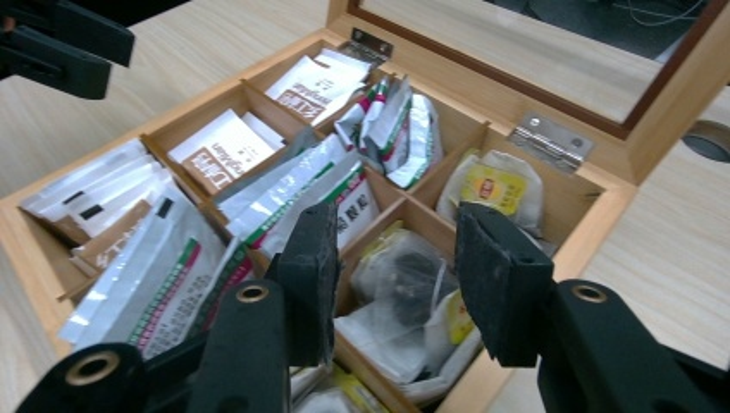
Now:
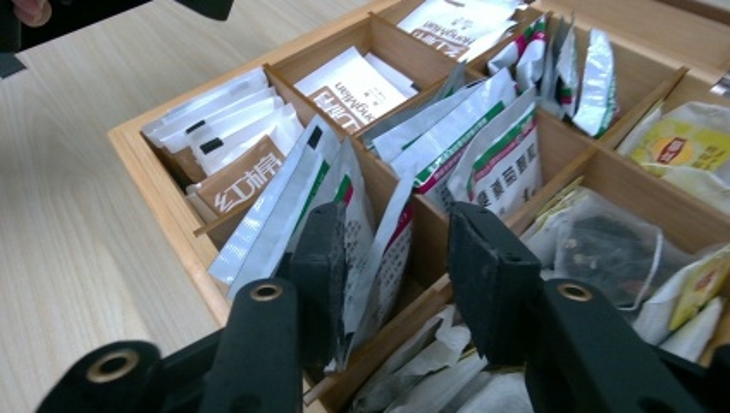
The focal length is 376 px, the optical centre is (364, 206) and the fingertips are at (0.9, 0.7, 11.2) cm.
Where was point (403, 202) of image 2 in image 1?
[227, 261]
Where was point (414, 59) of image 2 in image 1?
[281, 119]
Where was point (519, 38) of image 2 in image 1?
[362, 100]
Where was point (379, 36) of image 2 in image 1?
[253, 99]
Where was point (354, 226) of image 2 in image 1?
[204, 279]
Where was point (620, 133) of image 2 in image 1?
[439, 179]
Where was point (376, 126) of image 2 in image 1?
[223, 191]
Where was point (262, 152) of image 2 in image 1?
[139, 214]
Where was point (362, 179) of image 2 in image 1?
[212, 238]
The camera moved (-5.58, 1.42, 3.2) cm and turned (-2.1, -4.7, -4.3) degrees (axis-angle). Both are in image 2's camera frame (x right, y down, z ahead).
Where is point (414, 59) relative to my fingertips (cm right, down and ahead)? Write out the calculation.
Match in image 1: (281, 119)
Lens distortion: small
With the camera's turn undone = (281, 119) rotated by (2.1, 4.7, 4.3) degrees = (319, 101)
Disparity in x = 319 - 414 = -95 px
Pixels from centre = 319 - 364 = -45 px
Depth = (focal length * move right - pixels from centre * move ahead) / disparity = (376 * (-5.58) - (-45) * 3.2) / (-95) = (-2098.08 - (-144)) / (-95) = -1954.08 / (-95) = 20.6 cm
Right of the camera = (x - centre x) * depth / focal length = (414 - 364) * 20.6 / 376 = 2.7 cm
Down from the camera = (y - centre y) * depth / focal length = (59 - 206) * 20.6 / 376 = -8.1 cm
Offset = (right, down, depth) - fingertips = (2.7, -8.1, 20.6) - (0.9, 0.7, 11.2) = (1.8, -8.8, 9.4) cm
Between the fingers? no
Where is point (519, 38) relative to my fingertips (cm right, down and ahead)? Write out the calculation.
Match in image 1: (362, 100)
Lens distortion: small
With the camera's turn undone = (362, 100) rotated by (2.1, 4.7, 4.3) degrees = (402, 86)
Disparity in x = 402 - 519 = -117 px
Pixels from centre = 402 - 364 = 38 px
Depth = (focal length * move right - pixels from centre * move ahead) / disparity = (376 * (-5.58) - 38 * 3.2) / (-117) = (-2098.08 - 121.6) / (-117) = -2219.68 / (-117) = 19.0 cm
Right of the camera = (x - centre x) * depth / focal length = (519 - 364) * 19.0 / 376 = 7.8 cm
Down from the camera = (y - centre y) * depth / focal length = (38 - 206) * 19.0 / 376 = -8.5 cm
Offset = (right, down, depth) - fingertips = (7.8, -8.5, 19.0) - (0.9, 0.7, 11.2) = (6.9, -9.2, 7.8) cm
Between the fingers? no
